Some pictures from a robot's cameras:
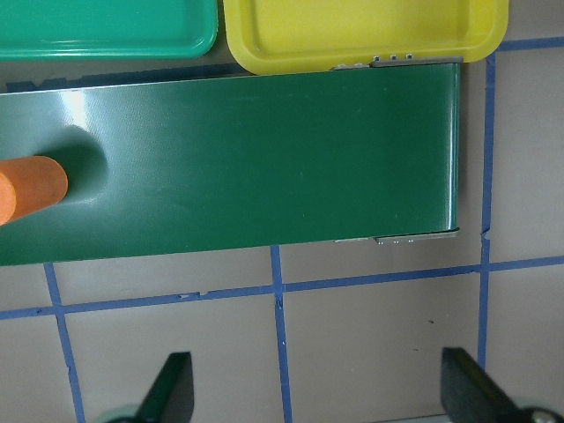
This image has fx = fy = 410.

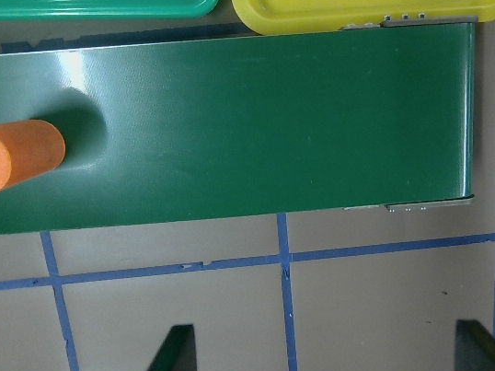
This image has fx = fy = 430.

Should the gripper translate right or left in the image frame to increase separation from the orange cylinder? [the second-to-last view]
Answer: right
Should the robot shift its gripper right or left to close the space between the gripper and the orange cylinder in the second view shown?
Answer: left
